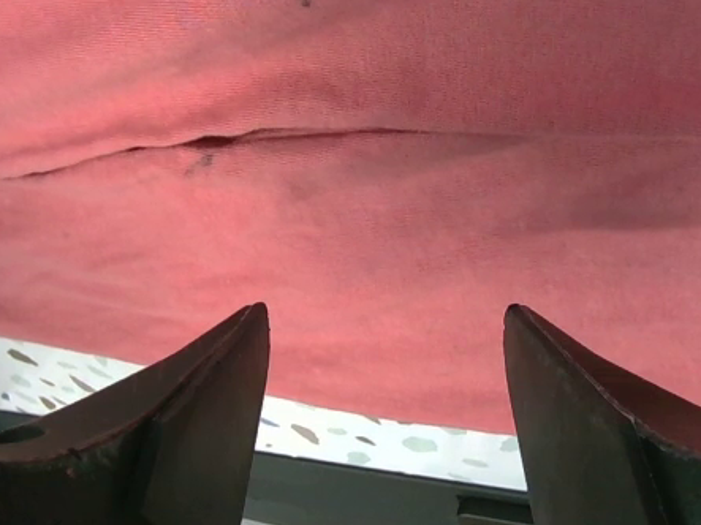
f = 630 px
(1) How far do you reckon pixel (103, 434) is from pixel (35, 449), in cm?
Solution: 1cm.
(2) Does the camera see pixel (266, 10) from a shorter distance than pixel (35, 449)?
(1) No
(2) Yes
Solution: 1
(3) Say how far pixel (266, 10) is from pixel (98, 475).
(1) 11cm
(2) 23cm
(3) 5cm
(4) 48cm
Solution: 1
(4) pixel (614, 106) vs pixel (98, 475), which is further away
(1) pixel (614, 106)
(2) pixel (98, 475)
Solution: 1
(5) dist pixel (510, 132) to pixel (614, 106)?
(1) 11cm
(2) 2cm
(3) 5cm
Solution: 2
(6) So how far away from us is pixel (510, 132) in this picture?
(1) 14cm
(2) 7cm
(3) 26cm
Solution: 1
